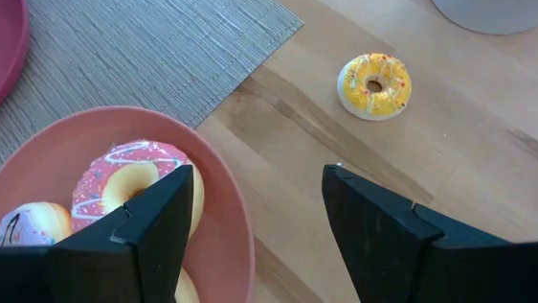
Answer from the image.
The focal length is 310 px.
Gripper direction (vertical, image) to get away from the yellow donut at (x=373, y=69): down.
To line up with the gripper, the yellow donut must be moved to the left in this image.
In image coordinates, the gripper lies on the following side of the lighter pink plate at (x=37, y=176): right.
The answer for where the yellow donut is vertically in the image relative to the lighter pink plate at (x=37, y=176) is up.
